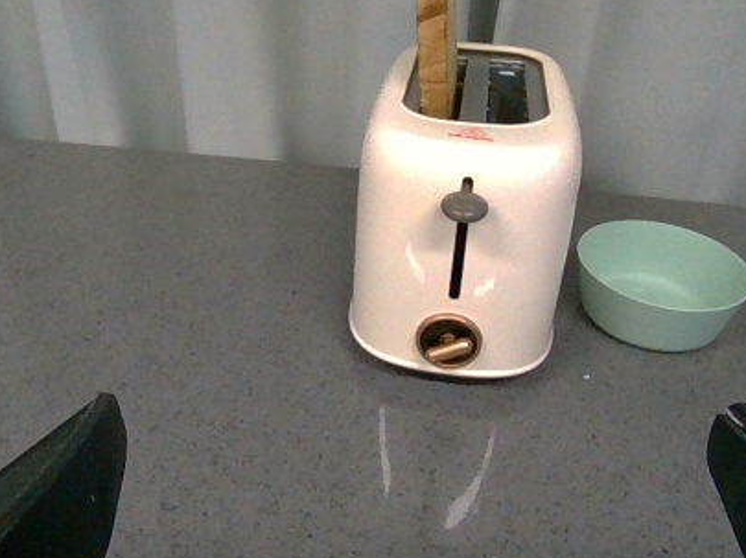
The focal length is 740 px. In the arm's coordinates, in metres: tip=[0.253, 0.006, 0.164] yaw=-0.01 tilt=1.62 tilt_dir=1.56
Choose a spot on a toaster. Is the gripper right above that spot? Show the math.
Toaster: pixel (466, 196)
Going straight down, the gripper lands: below the image
Error right in the image ≈ 0.057 m
Error up in the image ≈ 0.269 m
Image right, in the arm's axes = (cos(yaw), sin(yaw)) = (cos(-0.01), sin(-0.01)) = (1.000, -0.010)
Image up, in the arm's axes = (-sin(yaw), cos(yaw)) = (0.010, 1.000)
Move = error right · image right + error up · image up = 0.057 · (1.000, -0.010) + 0.269 · (0.010, 1.000) = (0.060, 0.268) m
Goal = tip + move = (0.253, 0.006) + (0.060, 0.268) = (0.313, 0.274) m
Distance to move = √(0.060² + 0.268²) = 0.275 m
Lined up (within 0.02 m)? 0.275 ≥ 0.02, so no
